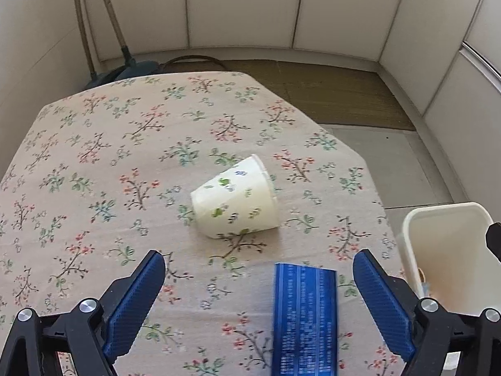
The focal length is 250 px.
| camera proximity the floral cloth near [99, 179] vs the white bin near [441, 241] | The floral cloth. |
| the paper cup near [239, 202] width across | 3.2 in. |
